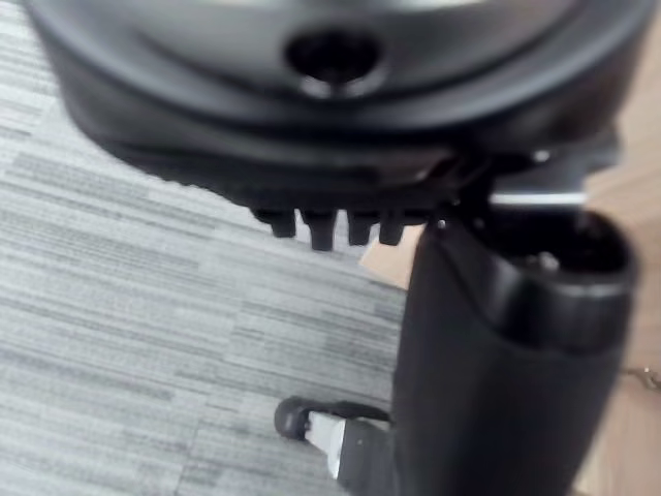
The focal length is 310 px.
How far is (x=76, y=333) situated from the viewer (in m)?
0.490

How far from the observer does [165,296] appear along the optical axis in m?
0.528

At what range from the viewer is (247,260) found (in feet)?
1.861

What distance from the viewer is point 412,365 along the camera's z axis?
6.8cm

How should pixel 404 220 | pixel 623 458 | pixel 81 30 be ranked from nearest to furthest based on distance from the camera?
pixel 81 30
pixel 404 220
pixel 623 458

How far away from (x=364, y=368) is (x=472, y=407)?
52.0 centimetres

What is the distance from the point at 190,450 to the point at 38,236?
1.460ft

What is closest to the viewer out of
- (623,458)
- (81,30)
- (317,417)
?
(81,30)

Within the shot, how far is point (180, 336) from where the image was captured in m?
0.513

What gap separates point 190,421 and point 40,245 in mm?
395

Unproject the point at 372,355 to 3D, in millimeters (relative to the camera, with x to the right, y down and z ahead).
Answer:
(48, 157, 553)

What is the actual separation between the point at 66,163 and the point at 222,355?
46.8cm

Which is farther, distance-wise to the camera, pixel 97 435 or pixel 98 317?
pixel 98 317

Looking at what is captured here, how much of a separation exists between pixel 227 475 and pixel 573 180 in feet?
1.888

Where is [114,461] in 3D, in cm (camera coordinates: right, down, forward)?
(-34.0, 28.2, 45.1)

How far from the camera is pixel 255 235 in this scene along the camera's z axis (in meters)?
0.585

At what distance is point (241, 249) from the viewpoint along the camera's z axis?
57.2cm

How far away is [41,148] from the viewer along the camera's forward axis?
567 millimetres

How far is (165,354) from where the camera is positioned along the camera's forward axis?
0.502 m

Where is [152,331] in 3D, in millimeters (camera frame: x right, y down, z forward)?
(-319, 103, 509)

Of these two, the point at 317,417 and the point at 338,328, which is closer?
the point at 317,417

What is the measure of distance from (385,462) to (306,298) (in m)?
0.319

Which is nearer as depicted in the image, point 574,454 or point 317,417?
point 574,454
